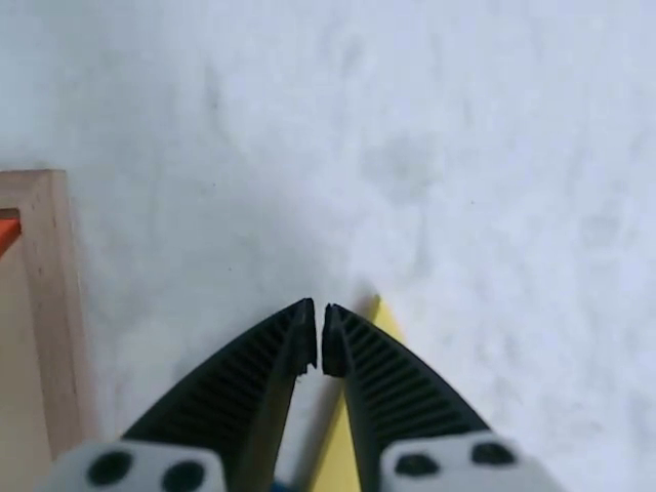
Is the spot at (253, 221) at less than 3 in from the camera?
No.
Depth reading at the spot at (482, 467) (inches)? No need to be exact.
3 in.
what's the real distance the spot at (625, 112) to the spot at (138, 275)
(Unit: inches) No need to be exact.
6 in.
